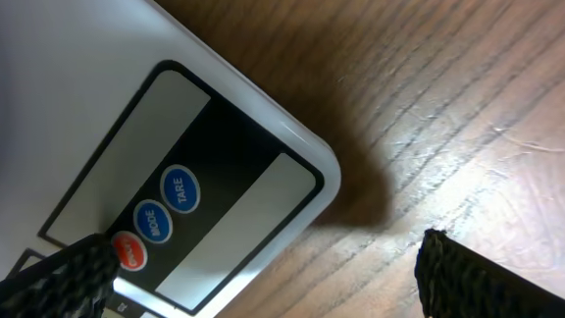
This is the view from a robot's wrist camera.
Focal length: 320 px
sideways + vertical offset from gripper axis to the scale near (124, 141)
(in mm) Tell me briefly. 37mm to the left and 36mm up should do it.
